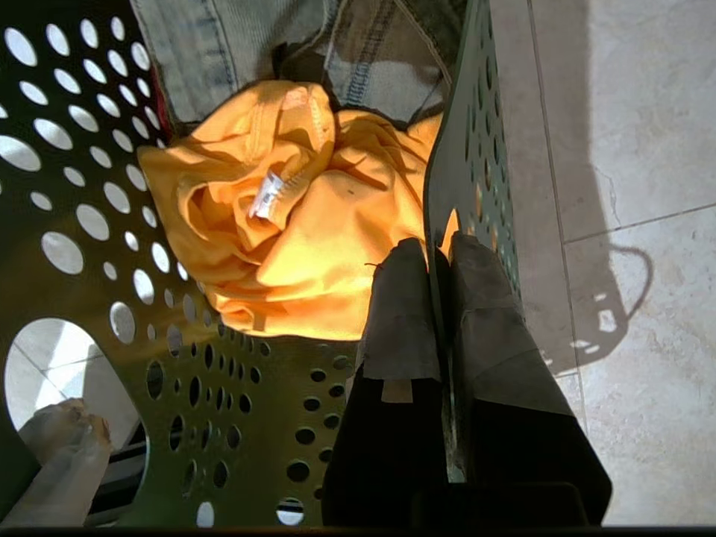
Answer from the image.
[request] camera to the surface at <556, 268> distance pls
[reply] Approx. 560 mm
[request] Can you tell how far the surface at <553, 301> is from the camera?
[reply] Approx. 584 mm
[request] In this photo, does the surface at <597, 40> lie less than 800 mm from the point the shot was taken from? Write 1 for yes and 0 for no.
[reply] 1
[request] Measure the surface at <574, 42> to the surface at <648, 514>, straight line.
[reply] Approx. 777 mm
